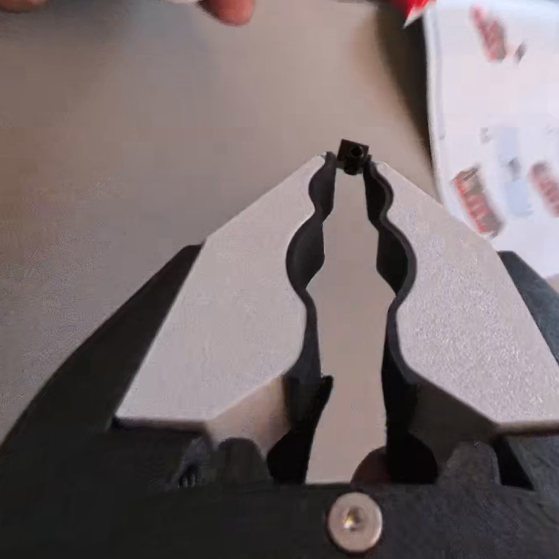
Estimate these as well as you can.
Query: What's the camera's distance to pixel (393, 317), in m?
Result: 0.081 meters.
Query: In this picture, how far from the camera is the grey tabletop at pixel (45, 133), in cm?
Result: 18.0 centimeters.
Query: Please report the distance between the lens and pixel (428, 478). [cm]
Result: 20.9 centimeters.
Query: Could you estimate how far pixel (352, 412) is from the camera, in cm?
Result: 20.4 centimeters.
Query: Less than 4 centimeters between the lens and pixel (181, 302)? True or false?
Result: False.
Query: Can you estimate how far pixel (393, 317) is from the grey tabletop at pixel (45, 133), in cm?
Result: 15.7 centimeters.
